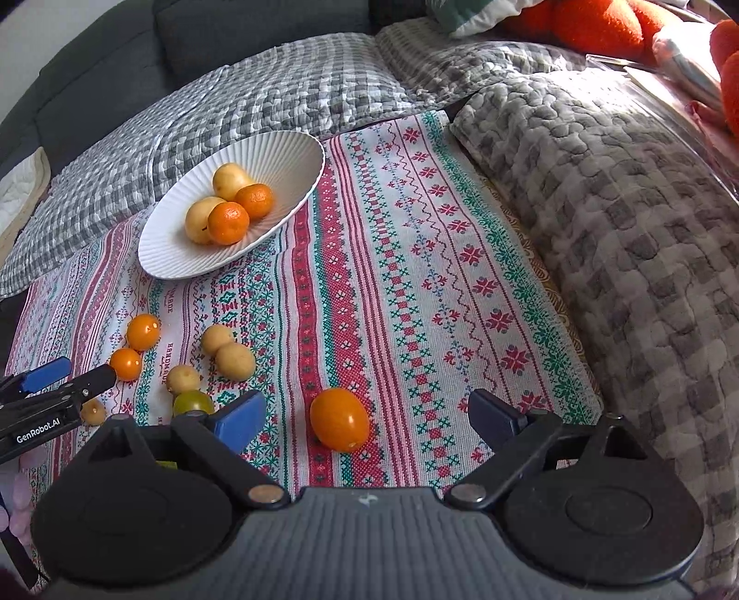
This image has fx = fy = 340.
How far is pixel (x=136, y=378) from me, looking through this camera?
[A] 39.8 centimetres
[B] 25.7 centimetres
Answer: B
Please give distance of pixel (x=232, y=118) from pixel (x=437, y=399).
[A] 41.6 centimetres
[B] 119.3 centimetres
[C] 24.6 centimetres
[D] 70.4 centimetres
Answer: A
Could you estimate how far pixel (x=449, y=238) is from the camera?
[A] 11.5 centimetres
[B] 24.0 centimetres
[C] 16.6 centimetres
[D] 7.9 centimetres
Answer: B
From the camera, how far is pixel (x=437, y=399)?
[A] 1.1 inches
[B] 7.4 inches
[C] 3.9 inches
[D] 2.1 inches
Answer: B
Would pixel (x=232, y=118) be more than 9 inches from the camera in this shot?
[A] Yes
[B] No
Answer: A
